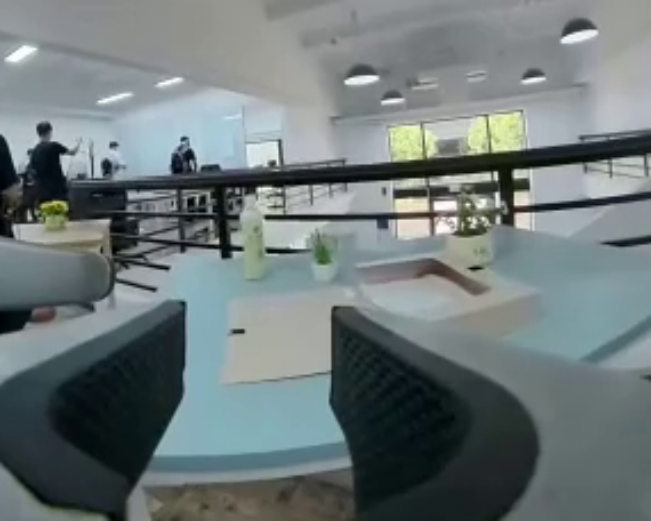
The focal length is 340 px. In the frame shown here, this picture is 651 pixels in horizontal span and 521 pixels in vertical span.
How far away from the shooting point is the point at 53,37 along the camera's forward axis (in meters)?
1.77

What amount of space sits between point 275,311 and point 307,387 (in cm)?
26.3

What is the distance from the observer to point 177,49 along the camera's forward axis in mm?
3011

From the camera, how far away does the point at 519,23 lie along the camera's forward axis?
4866 millimetres

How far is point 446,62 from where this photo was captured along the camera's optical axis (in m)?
5.55

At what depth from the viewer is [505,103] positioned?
5684mm

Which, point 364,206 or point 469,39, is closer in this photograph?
point 469,39

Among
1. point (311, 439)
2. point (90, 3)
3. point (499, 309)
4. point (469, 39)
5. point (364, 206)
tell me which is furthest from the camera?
point (364, 206)

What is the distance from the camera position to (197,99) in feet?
16.58

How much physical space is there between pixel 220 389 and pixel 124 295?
2.27 m

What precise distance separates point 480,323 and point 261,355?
1.151 feet

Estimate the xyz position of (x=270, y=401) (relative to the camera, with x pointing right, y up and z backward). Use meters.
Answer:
(-0.068, -0.190, -0.477)

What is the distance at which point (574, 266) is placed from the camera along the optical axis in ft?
2.68

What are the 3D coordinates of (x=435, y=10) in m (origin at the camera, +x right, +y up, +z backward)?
(2.031, 3.956, -4.731)

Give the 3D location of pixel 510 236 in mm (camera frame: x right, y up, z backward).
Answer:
(624, 52, -1160)

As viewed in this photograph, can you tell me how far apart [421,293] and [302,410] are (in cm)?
41.3

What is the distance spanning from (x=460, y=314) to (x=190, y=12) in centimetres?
420.3

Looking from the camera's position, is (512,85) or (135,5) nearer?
(135,5)

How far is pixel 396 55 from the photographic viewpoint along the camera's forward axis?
18.580 ft

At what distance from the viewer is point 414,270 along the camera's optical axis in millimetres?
864

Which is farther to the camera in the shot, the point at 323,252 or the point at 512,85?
the point at 512,85

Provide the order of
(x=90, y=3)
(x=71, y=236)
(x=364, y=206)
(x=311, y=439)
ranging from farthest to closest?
(x=364, y=206), (x=90, y=3), (x=71, y=236), (x=311, y=439)

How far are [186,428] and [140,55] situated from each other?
344.2 cm
